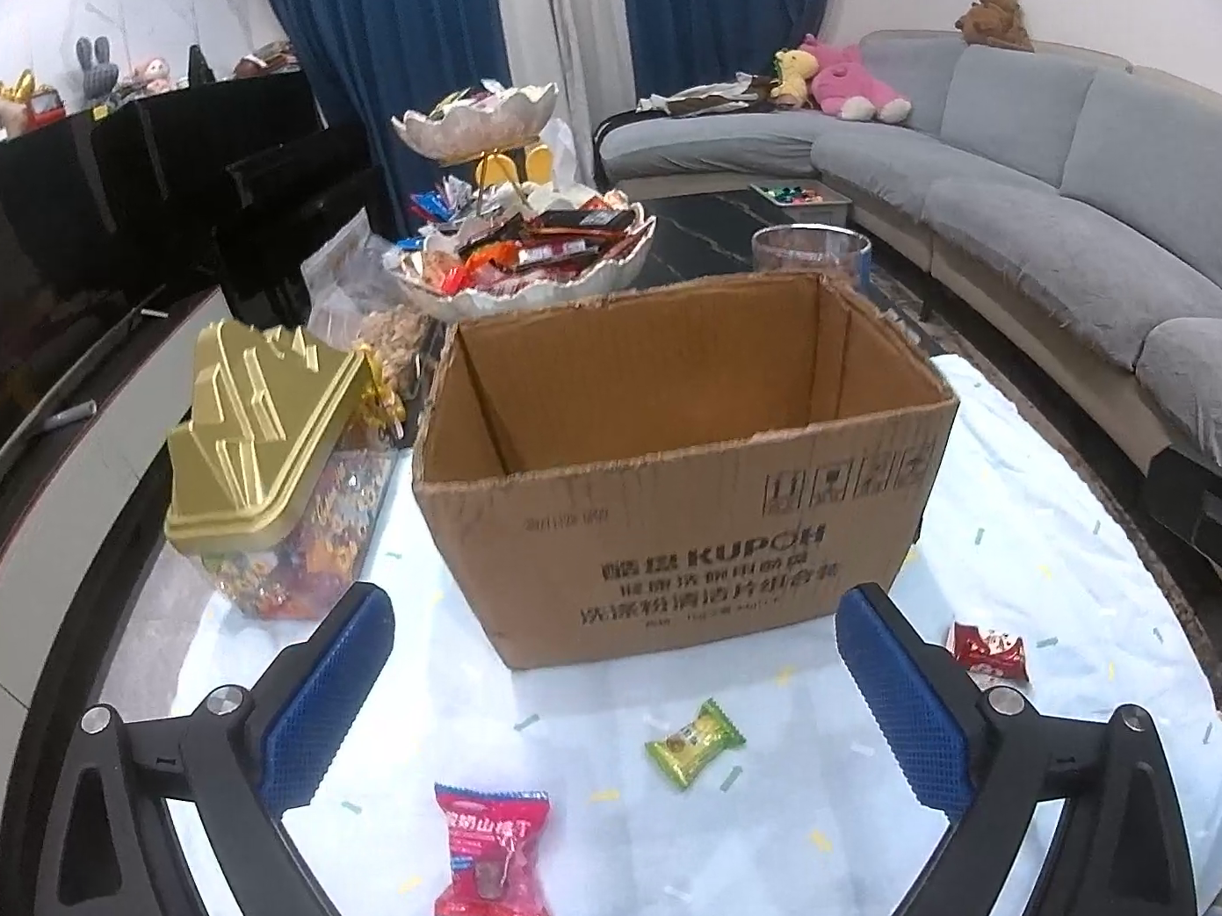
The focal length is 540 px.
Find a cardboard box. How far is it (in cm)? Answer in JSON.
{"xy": [674, 487], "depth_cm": 20.2}
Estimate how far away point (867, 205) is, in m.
1.411
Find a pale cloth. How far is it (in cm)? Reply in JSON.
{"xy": [586, 724], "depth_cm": 25.9}
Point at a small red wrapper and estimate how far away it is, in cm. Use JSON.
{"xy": [986, 650], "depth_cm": 23.0}
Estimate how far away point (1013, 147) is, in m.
1.220
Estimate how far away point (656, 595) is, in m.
0.247
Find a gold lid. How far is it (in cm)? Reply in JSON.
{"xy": [265, 435], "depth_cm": 30.2}
